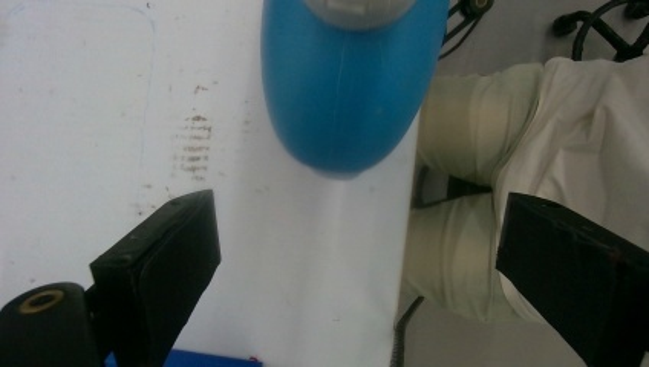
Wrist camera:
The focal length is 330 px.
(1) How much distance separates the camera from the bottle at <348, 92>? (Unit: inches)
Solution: 3.3 inches
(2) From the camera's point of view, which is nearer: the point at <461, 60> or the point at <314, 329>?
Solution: the point at <314, 329>
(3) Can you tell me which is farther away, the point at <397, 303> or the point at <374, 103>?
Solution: the point at <397, 303>
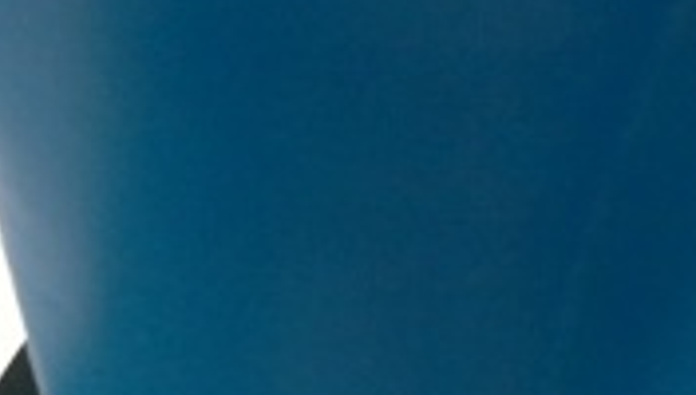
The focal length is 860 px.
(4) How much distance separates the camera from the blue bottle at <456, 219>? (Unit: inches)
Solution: 1.7 inches
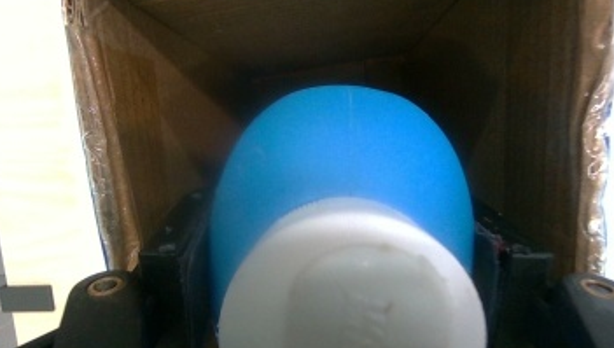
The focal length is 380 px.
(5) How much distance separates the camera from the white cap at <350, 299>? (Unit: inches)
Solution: 2.2 inches
